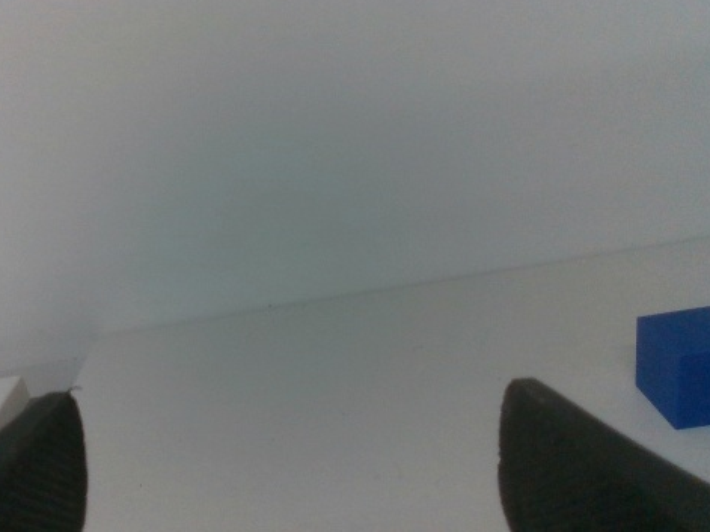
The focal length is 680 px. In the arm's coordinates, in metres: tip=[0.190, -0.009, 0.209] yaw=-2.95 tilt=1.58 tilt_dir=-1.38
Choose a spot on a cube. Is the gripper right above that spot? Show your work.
Cube: at (694, 342)
Where the gripper would land: below the picture
Offset right in the picture ≈ 0.218 m
Offset up in the picture ≈ 0.244 m
Picture right, in the arm's axes = (cos(yaw), sin(yaw)) = (cos(-2.95), sin(-2.95)) = (-0.982, -0.190)
Picture up, in the arm's axes = (-sin(yaw), cos(yaw)) = (0.190, -0.982)
Move = offset right × picture right + offset up × picture up = 0.218 × (-0.982, -0.190) + 0.244 × (0.190, -0.982) = (-0.168, -0.281) m
Goal = tip + move = (0.190, -0.009) + (-0.168, -0.281) = (0.022, -0.290) m
Distance to move = √((-0.168)² + (-0.281)²) = 0.327 m
Lined up (within 0.02 m)? 0.327 ≥ 0.02, so no
